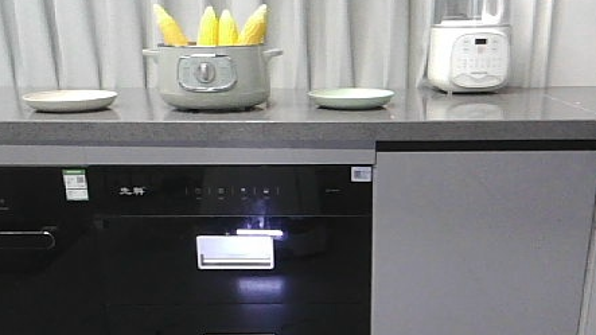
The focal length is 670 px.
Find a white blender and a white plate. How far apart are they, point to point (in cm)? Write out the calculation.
White blender: at (468, 39), depth ≈ 168.1 cm
White plate: at (57, 100), depth ≈ 147.4 cm
Difference across the image ≈ 96.3 cm
Depth difference = 168.1 − 147.4 = 20.7 cm
Total distance = √(difference across the image² + depth difference²) = √(96.3² + 20.7²) = 98.5 cm
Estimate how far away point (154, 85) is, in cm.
194.6
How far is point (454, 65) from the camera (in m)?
1.70
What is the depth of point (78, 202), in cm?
139.9
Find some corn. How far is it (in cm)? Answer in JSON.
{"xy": [172, 36], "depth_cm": 146.0}
